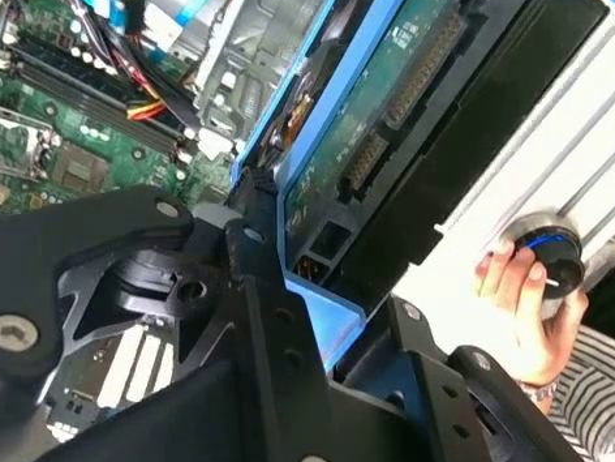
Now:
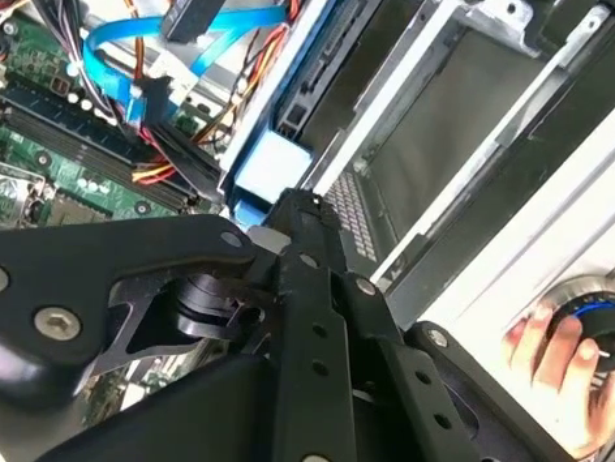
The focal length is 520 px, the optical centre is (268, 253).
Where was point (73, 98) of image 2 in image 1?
[76, 52]
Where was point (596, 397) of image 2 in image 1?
[551, 324]
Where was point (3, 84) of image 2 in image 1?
[15, 39]
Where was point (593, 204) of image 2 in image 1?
[540, 145]
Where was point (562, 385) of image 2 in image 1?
[517, 308]
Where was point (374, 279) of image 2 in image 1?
hidden
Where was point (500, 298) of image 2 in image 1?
[463, 236]
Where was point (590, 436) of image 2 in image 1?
[549, 361]
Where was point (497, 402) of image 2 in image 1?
on the gripper
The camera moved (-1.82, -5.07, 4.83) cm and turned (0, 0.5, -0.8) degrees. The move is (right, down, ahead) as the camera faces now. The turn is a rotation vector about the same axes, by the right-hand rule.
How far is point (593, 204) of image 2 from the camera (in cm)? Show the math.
In image 1: (540, 145)
Lens distortion: small
With the camera's turn undone = (540, 145) rotated by (0, -0.5, 0.8) degrees = (536, 149)
Parallax in x = 536 - 593 = -57 px
Pixels from centre = 536 - 268 = 268 px
Depth = (focal length · move right - pixels from centre · move ahead) / parallax = (520 · (-1.82) - 268 · 4.83) / (-57) = (-946.4 - 1294.44) / (-57) = -2240.84 / (-57) = 39.3 cm
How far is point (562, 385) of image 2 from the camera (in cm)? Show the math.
In image 1: (517, 308)
Lens distortion: small
With the camera's turn undone = (517, 308) rotated by (0, -0.5, 0.8) degrees = (511, 311)
Parallax in y = 311 - 385 = -74 px
Pixels from centre = 311 - 253 = 58 px
Depth = (focal length · move down - pixels from centre · move ahead) / parallax = (520 · (-5.07) - 58 · 4.83) / (-74) = (-2636.4 - 280.14) / (-74) = -2916.54 / (-74) = 39.4 cm
